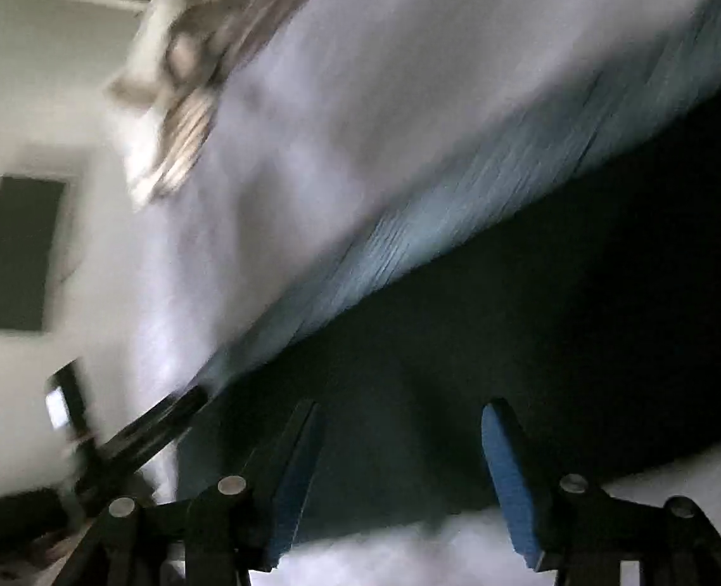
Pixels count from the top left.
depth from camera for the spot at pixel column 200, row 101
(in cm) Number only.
57.2

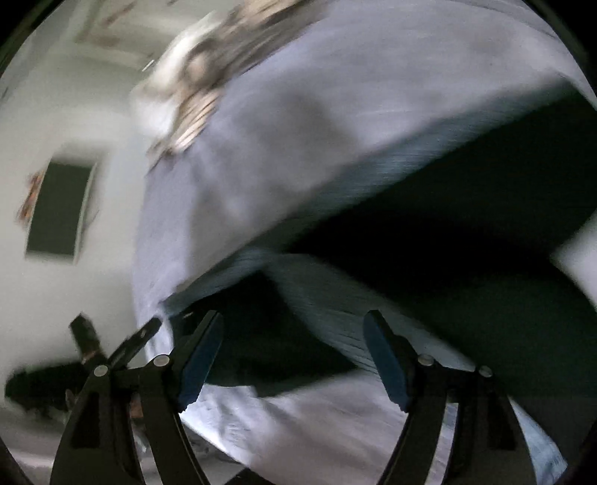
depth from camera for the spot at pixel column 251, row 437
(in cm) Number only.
25.1

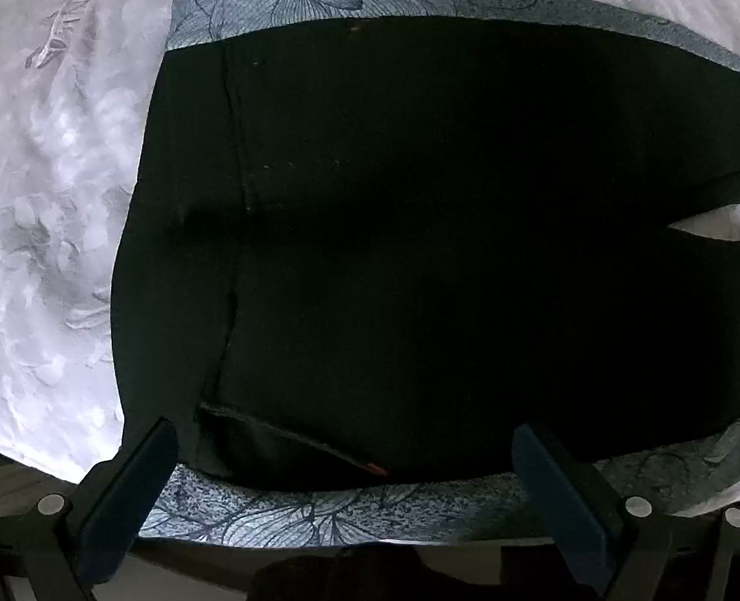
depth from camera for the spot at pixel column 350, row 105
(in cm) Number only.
21.6

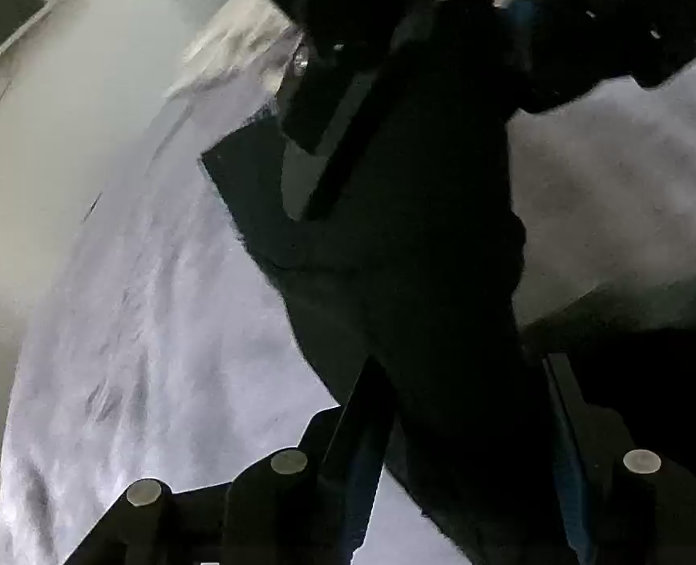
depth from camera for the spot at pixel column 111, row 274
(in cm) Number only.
54.1

